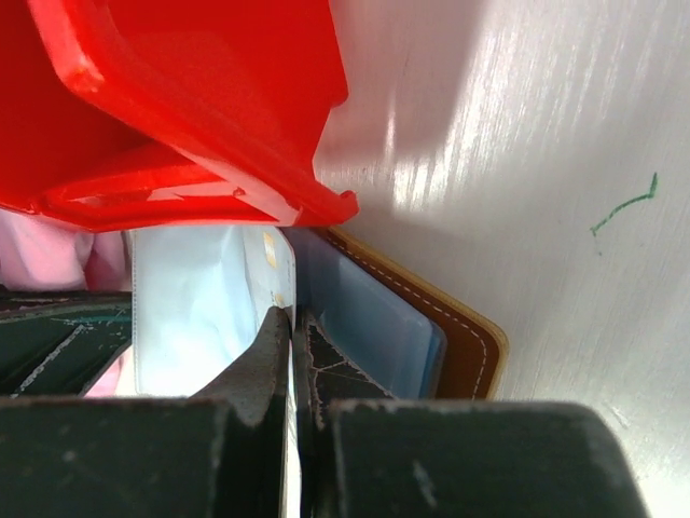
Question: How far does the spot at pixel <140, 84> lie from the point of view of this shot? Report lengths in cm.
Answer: 6.2 centimetres

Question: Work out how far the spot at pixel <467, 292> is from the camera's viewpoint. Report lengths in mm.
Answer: 135 millimetres

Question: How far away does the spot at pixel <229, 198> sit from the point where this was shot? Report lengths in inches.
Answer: 4.6 inches

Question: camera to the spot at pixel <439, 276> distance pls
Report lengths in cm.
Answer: 13.7 centimetres

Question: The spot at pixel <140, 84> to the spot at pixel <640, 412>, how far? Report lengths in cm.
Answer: 13.6 centimetres

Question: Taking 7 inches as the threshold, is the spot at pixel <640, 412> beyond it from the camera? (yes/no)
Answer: No

